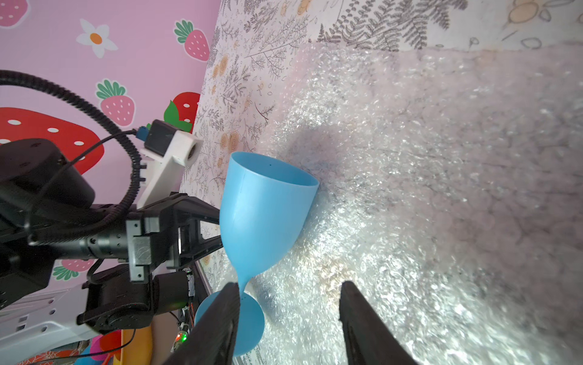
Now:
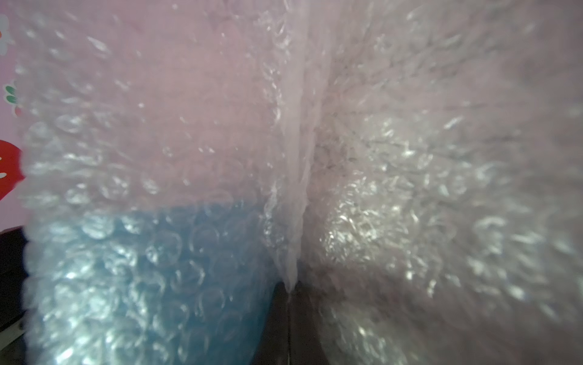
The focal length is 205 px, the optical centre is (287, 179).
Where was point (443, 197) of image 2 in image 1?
[535, 224]
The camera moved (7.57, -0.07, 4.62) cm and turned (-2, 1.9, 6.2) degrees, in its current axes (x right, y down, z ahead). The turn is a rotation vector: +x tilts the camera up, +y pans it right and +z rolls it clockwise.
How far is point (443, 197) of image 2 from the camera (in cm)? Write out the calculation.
Same point in image 1: (535, 224)
Lens distortion: small
Corrected for the turn = (535, 224) rotated by (2, -1.9, -6.2) degrees = (521, 190)
Disparity in x = 521 - 443 = 78 px
Pixels from centre = 521 - 287 = 234 px
Depth = (focal length × move right - pixels from centre × move ahead) / disparity = (205 × 7.57 - 234 × 4.62) / 78 = (1551.85 - 1081.08) / 78 = 470.77 / 78 = 6.0 cm
